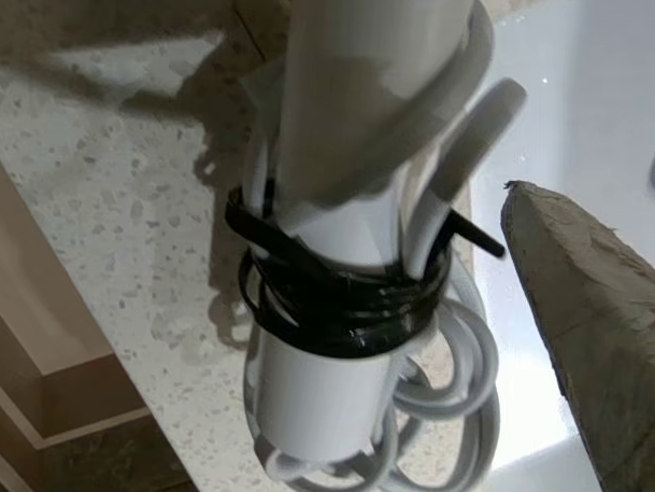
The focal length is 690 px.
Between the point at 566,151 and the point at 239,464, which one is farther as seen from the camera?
the point at 566,151

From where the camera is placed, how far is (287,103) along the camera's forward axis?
15.9cm

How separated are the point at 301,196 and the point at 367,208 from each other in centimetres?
1.5

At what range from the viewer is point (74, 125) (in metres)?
0.19

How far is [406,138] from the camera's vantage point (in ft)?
0.50

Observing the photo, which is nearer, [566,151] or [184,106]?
[184,106]

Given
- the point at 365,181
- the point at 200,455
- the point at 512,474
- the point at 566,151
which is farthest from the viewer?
the point at 512,474

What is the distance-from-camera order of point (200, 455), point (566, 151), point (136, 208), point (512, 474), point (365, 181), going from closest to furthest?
point (365, 181) → point (136, 208) → point (200, 455) → point (566, 151) → point (512, 474)

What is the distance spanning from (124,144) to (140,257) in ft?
0.14

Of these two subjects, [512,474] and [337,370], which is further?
[512,474]

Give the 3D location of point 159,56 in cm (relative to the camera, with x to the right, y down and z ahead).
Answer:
(-4.6, -5.2, 18.7)

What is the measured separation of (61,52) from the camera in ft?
0.58

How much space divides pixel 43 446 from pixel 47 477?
60 millimetres

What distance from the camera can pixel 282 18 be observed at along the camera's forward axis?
7.49 inches

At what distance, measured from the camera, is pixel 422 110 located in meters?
0.15

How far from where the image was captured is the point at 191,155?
0.688 ft

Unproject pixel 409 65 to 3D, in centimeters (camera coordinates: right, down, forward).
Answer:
(1.5, -3.6, 14.5)

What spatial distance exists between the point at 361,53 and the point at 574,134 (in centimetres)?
34.6

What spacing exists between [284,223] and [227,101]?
0.06 metres

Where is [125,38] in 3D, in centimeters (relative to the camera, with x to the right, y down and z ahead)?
(-5.4, -5.6, 18.1)

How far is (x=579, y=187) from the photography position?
19.23 inches

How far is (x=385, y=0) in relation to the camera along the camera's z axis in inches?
5.47

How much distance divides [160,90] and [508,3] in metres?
0.10
